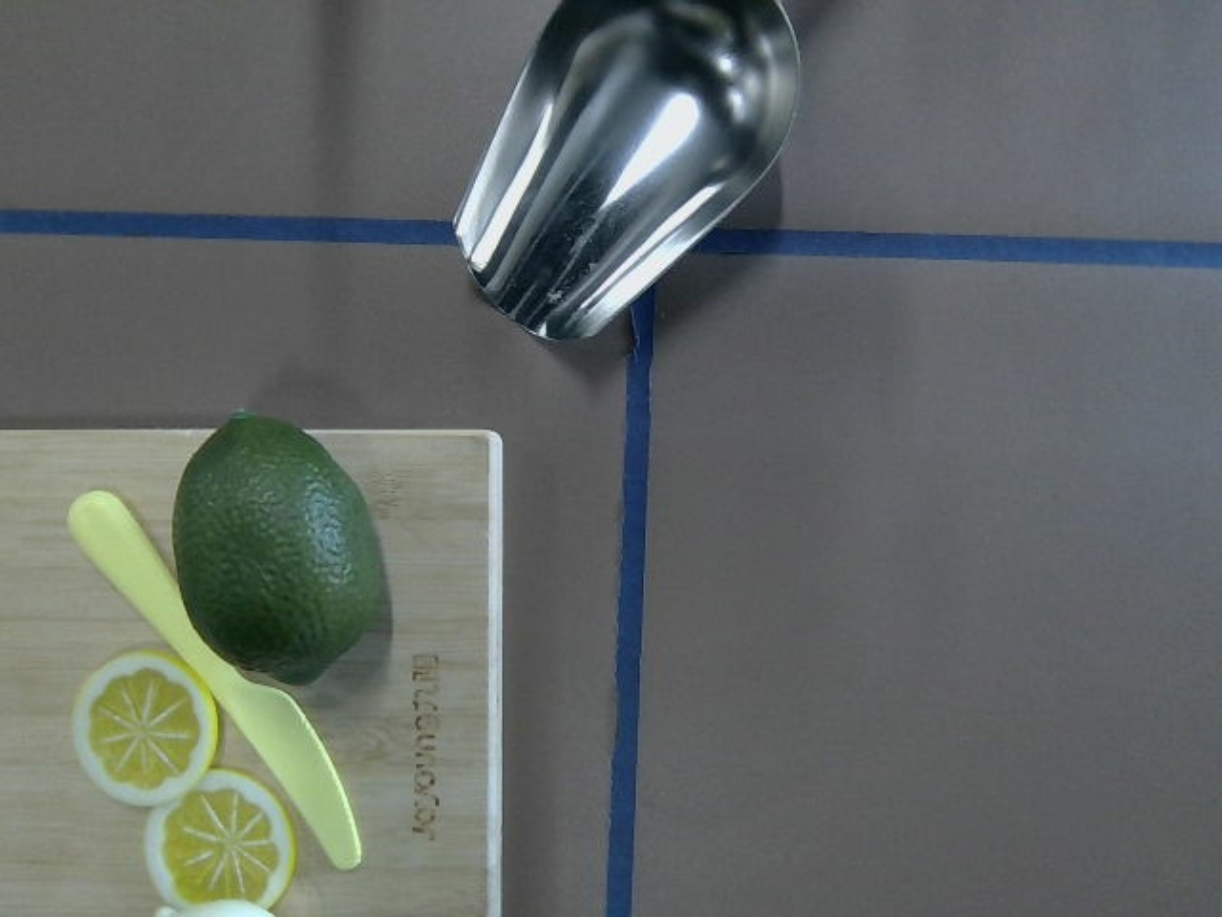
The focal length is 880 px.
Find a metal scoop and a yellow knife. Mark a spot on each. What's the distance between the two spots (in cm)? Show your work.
Metal scoop: at (646, 115), depth ≈ 33.1 cm
Yellow knife: at (104, 526), depth ≈ 33.9 cm
Offset across the image ≈ 25.9 cm
Depth offset = 33.9 - 33.1 = 0.8 cm
Straight-line distance = sqrt(offset across the image^2 + depth offset^2) = sqrt(25.9^2 + 0.8^2) = 25.9 cm
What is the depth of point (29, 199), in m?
0.36
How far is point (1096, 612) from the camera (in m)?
0.35
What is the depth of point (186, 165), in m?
0.36
